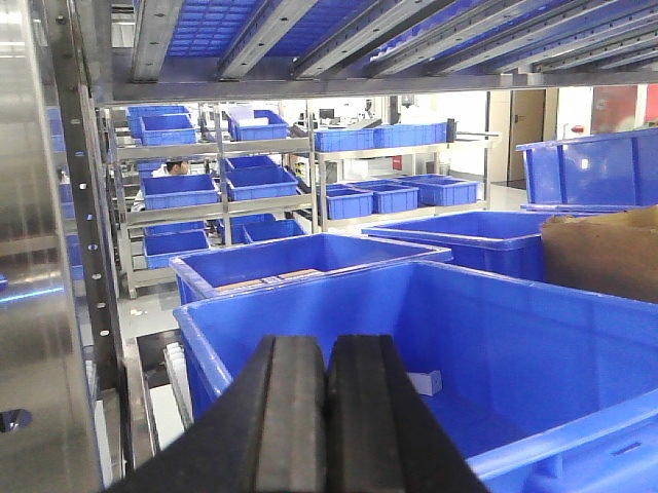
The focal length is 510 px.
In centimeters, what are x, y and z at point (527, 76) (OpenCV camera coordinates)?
(58.8, -41.3, 142.9)

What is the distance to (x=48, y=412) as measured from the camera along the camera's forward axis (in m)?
0.179

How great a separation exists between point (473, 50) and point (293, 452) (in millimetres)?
1157

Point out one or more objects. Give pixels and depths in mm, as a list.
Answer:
- large blue bin [494, 319]: 535 mm

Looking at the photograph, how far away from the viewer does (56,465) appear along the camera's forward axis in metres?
0.186

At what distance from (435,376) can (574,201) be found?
2.640ft

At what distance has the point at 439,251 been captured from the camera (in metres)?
0.717

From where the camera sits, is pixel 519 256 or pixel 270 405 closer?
pixel 270 405

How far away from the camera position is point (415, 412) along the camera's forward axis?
0.284 feet

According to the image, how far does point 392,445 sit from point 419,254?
0.642 meters

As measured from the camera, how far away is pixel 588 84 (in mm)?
1422

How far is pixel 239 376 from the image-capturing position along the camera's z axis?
0.099 meters

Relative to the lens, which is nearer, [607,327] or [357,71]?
[607,327]

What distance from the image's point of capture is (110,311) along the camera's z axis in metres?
0.846

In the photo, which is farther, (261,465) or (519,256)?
(519,256)

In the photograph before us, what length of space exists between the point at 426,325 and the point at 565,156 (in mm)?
798

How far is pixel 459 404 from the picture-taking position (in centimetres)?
59.1

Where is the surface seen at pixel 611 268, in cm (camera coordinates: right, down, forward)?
(37.0, 5.5, 64.7)
